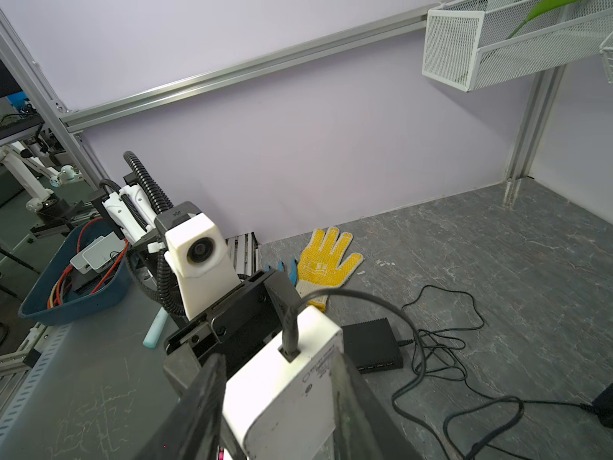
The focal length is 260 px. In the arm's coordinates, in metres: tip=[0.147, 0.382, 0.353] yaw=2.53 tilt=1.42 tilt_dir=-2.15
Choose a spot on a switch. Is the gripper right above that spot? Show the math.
Switch: pixel (287, 390)
Going straight down, the gripper lands: below the picture
Error right in the picture: about -0.003 m
Error up in the picture: about 0.009 m
Picture right, in the arm's axes = (cos(yaw), sin(yaw)) = (cos(2.53), sin(2.53)) = (-0.819, 0.574)
Picture up, in the arm's axes = (-sin(yaw), cos(yaw)) = (-0.574, -0.819)
Move = error right * picture right + error up * picture up = -0.003 * (-0.819, 0.574) + 0.009 * (-0.574, -0.819) = (-0.003, -0.009) m
Target = tip + move = (0.147, 0.382) + (-0.003, -0.009) = (0.144, 0.373) m
Length of the move = sqrt((-0.003)^2 + (-0.009)^2) = 0.009 m
Lined up (within 0.02 m)? 0.009 < 0.02, so yes
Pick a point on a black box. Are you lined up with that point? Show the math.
Black box: pixel (371, 347)
Going straight down, the gripper lands: below the picture
Error right in the picture: about 0.079 m
Error up in the picture: about 0.170 m
Picture right, in the arm's axes = (cos(yaw), sin(yaw)) = (cos(2.53), sin(2.53)) = (-0.819, 0.574)
Picture up, in the arm's axes = (-sin(yaw), cos(yaw)) = (-0.574, -0.819)
Move = error right * picture right + error up * picture up = 0.079 * (-0.819, 0.574) + 0.170 * (-0.574, -0.819) = (-0.162, -0.094) m
Target = tip + move = (0.147, 0.382) + (-0.162, -0.094) = (-0.015, 0.288) m
Length of the move = sqrt((-0.162)^2 + (-0.094)^2) = 0.187 m
Lined up (within 0.02 m)? 0.187 >= 0.02, so no
